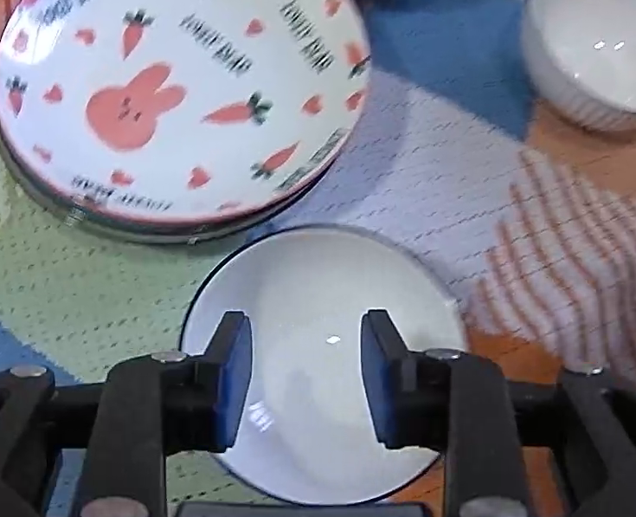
The distance between the camera and pixel (358,298) comes out to 29.1 cm.
Seen from the camera, pixel (405,391) lies at a depth of 10.8 cm.
Pixel (602,143) has a depth from the camera of 38.9 cm.
